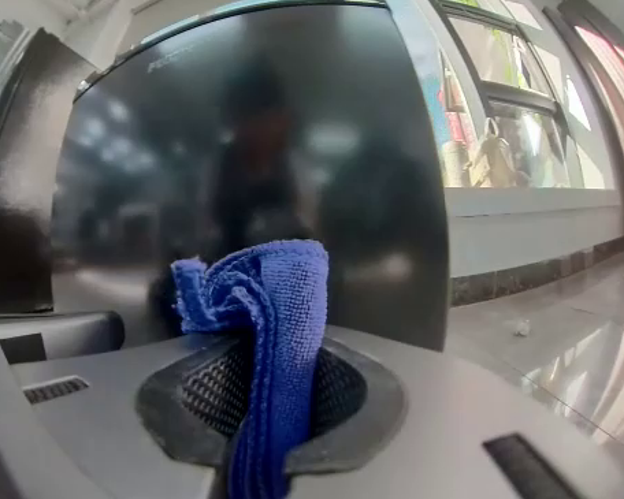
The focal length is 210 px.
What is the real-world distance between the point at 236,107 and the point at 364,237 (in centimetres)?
12.4

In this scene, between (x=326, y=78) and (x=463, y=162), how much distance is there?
77.6 centimetres

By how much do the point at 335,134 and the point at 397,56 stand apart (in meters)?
0.08

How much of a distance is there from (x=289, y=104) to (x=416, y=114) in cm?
9.1

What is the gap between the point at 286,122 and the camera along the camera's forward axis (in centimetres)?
12.0

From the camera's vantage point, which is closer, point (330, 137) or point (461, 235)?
point (330, 137)

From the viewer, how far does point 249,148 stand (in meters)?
0.12

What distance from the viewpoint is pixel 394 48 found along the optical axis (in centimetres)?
10.8

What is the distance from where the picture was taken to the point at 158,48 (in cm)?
10.5

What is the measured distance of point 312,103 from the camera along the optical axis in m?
0.12

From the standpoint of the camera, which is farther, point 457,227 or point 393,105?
point 457,227

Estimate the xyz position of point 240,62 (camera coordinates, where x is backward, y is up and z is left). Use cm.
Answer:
(-10.8, 13.7, 4.8)

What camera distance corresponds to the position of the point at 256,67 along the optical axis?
0.11 meters

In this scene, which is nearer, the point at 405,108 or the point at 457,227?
the point at 405,108

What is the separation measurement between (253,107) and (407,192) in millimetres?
118

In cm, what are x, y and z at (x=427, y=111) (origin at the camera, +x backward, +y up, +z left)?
(-11.6, 9.0, -8.3)

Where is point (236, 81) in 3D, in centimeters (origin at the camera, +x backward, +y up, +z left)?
(-11.1, 12.0, 5.1)

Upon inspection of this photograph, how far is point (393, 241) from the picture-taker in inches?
5.13

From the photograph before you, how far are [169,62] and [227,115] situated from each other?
0.325 feet

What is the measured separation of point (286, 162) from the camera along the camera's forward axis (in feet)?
0.40

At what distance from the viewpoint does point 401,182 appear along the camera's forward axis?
0.407 feet
